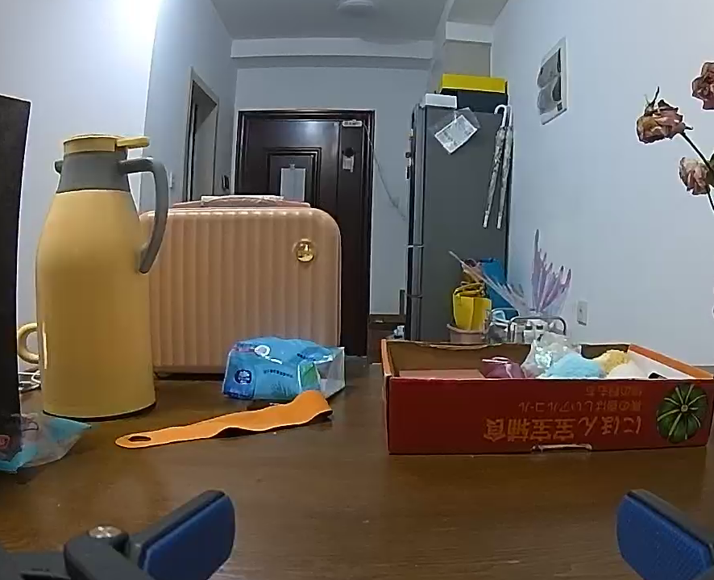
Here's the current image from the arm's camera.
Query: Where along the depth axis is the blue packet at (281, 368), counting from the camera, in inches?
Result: around 28.1 inches
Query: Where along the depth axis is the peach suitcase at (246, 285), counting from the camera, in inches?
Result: around 32.3 inches
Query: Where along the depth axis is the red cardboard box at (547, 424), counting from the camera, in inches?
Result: around 20.3 inches
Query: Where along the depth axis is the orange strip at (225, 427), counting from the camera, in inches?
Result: around 23.1 inches
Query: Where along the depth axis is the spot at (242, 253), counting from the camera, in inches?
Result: around 32.2 inches
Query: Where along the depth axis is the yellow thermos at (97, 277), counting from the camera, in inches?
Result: around 24.0 inches
